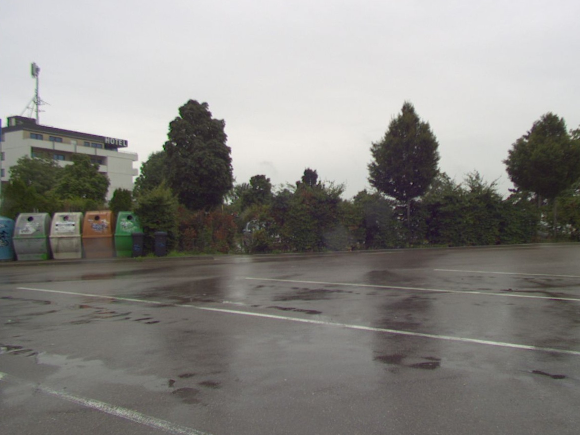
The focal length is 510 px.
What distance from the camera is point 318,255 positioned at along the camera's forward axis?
2154cm

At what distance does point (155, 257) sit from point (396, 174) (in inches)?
421

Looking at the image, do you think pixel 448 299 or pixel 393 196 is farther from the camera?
pixel 393 196

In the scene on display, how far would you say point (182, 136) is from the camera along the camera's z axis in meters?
23.6

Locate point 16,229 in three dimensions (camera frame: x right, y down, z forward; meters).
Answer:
(-9.57, 0.42, 18.78)

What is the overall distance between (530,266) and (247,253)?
11.5 m

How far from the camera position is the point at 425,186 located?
22551 millimetres

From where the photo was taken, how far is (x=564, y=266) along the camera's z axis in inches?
542

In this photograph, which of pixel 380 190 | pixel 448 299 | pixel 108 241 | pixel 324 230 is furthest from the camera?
pixel 380 190

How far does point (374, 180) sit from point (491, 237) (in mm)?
6010

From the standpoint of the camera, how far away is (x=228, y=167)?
24065 millimetres

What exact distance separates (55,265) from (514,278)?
14806 millimetres

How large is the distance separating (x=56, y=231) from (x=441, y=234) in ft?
51.5

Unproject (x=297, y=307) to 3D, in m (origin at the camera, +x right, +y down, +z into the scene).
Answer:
(0.35, 3.64, 21.33)

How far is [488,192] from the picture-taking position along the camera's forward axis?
2298cm

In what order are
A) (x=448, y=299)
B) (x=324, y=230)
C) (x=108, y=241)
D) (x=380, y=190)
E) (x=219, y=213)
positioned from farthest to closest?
(x=219, y=213)
(x=380, y=190)
(x=324, y=230)
(x=108, y=241)
(x=448, y=299)

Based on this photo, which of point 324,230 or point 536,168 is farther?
point 536,168

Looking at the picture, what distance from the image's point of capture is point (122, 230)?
19391 mm

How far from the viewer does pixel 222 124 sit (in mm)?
25205

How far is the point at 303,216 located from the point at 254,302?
4086 mm

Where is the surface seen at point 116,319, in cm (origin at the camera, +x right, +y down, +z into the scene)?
(-688, 395, 2099)

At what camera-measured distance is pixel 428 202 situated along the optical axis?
23204 mm

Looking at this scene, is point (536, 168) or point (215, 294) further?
point (536, 168)
